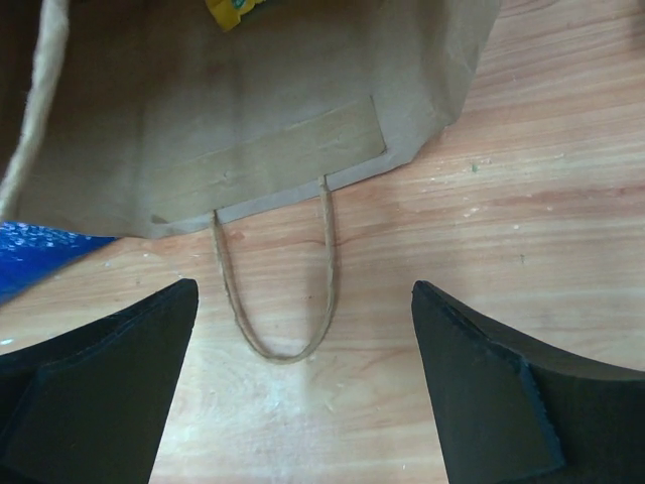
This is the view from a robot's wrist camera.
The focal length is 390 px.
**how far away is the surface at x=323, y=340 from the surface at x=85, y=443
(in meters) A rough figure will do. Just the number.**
0.14

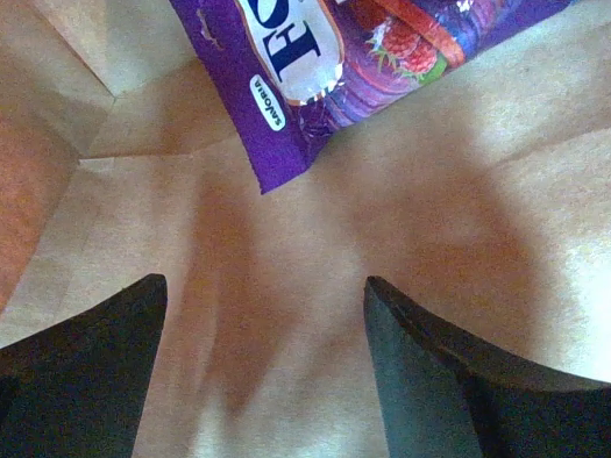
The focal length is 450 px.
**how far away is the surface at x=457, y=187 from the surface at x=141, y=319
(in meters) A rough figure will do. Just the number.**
0.11

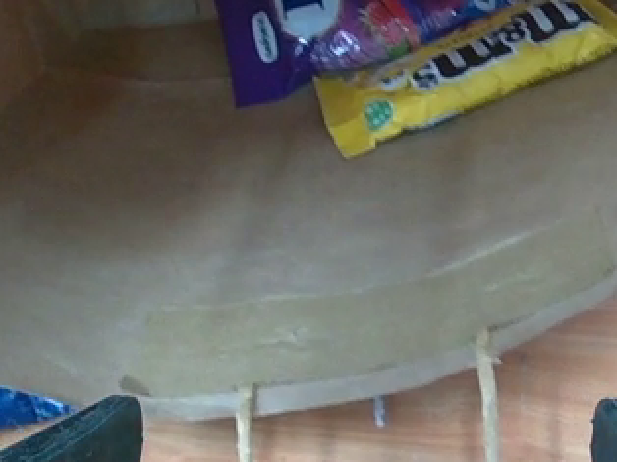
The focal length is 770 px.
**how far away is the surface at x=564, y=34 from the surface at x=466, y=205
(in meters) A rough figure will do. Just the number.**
0.10

